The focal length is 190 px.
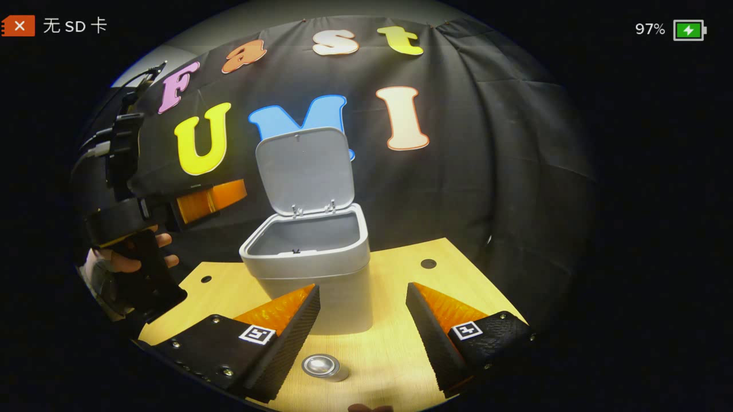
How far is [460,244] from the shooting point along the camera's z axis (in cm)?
76.6

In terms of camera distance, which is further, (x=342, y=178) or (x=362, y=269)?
(x=342, y=178)

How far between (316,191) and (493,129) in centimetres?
73.4

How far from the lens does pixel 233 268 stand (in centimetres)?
57.4

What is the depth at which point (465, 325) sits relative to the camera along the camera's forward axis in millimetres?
64

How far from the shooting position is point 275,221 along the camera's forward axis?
14.20 inches

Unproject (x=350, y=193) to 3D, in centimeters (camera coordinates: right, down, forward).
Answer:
(-2.9, -4.1, 38.8)

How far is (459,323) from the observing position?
0.07 meters

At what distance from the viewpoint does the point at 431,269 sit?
0.53m

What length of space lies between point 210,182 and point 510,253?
50.76 inches

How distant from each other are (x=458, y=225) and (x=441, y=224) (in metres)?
0.09

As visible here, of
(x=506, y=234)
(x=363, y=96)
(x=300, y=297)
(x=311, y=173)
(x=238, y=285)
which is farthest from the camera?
(x=506, y=234)

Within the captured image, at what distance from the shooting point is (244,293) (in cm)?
44.0

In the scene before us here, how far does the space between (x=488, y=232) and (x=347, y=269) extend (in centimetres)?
80.7

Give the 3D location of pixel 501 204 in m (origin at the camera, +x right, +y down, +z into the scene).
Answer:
(0.575, -0.029, 0.612)

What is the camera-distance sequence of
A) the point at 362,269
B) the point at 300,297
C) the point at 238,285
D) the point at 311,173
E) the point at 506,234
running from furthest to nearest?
the point at 506,234
the point at 238,285
the point at 311,173
the point at 362,269
the point at 300,297

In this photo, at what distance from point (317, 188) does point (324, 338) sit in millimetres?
382

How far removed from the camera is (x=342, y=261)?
0.772 ft

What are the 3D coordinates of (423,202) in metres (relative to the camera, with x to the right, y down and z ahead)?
(0.235, -0.035, 0.703)

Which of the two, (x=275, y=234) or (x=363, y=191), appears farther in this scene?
(x=363, y=191)

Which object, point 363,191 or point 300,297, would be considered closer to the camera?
point 300,297

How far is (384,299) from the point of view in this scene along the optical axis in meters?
0.43

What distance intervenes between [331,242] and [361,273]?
176 mm
